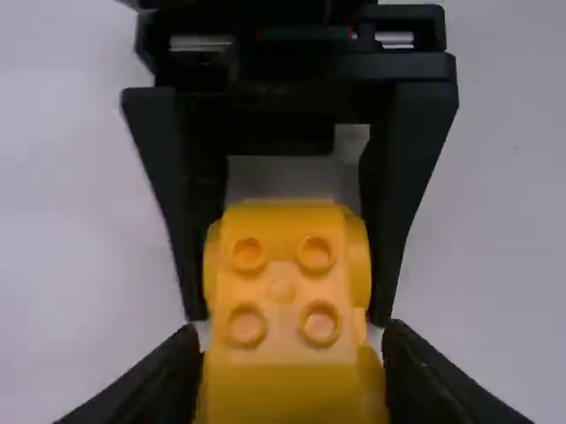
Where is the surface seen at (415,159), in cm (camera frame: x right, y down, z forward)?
(3.9, -1.7, 10.7)

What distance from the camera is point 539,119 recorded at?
0.184 m

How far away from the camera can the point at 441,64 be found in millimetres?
103

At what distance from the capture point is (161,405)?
0.226 ft

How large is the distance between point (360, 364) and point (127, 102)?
10.1cm

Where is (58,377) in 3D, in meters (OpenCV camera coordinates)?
(-0.086, 0.060, 0.127)

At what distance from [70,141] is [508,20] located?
287 millimetres

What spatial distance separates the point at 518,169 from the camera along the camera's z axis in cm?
16.8

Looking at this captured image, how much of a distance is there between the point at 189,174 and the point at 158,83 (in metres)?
0.034

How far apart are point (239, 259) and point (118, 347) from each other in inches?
3.04

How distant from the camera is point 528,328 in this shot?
5.12 inches

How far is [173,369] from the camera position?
7.4cm

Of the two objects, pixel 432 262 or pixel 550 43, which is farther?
pixel 550 43

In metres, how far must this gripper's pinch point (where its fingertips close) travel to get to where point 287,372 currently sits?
0.015

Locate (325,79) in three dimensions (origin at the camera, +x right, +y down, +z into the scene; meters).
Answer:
(0.011, -0.042, 0.106)

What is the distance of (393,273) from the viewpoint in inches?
4.53

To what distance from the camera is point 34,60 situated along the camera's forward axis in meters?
0.229

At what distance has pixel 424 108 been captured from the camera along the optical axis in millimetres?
103

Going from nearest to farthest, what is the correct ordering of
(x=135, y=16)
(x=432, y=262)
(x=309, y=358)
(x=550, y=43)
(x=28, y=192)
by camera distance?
(x=309, y=358)
(x=432, y=262)
(x=28, y=192)
(x=550, y=43)
(x=135, y=16)

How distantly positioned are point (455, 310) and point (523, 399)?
1.37 inches

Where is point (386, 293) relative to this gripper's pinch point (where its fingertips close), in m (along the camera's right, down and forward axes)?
(0.032, -0.008, 0.022)

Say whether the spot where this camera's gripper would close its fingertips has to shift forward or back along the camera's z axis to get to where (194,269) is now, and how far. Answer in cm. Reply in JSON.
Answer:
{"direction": "forward", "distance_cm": 2.3}

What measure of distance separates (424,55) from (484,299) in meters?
0.095

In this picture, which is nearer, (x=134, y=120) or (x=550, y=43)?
(x=134, y=120)

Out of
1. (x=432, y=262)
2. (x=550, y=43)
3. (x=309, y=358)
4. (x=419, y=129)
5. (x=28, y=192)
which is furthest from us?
(x=550, y=43)

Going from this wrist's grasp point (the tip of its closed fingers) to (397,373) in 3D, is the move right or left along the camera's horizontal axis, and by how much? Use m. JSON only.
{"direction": "right", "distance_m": 0.025}
